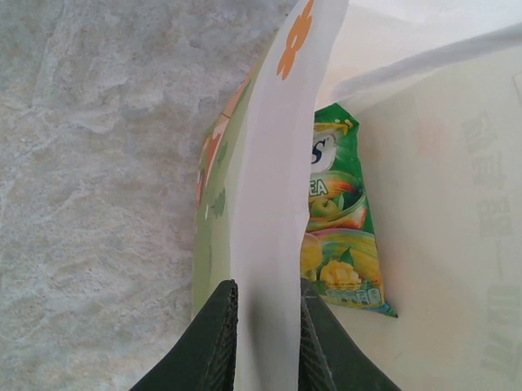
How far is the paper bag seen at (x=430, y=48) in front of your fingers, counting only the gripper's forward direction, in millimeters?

125 mm

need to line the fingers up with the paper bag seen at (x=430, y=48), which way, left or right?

right

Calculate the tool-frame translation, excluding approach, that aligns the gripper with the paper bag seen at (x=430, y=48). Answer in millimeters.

right: 88 mm, up: 48 mm

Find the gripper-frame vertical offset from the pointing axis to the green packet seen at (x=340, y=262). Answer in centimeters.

down: 9.9 cm

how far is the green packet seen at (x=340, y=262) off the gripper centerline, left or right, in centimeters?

right: 5.6 cm

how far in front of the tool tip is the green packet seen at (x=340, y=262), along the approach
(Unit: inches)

5.0 in

